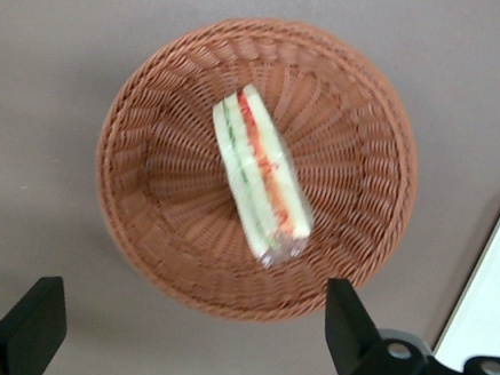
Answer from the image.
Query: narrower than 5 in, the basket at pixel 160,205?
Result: no
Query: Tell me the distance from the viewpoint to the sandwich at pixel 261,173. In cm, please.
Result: I'd say 36.2 cm.
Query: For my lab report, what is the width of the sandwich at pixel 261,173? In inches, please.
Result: 2.1 in wide.
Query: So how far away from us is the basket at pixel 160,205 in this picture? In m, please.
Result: 0.460 m or so.
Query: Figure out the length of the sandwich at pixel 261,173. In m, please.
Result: 0.153 m end to end.
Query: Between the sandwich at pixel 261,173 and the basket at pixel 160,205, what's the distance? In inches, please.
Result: They're about 5.7 in apart.
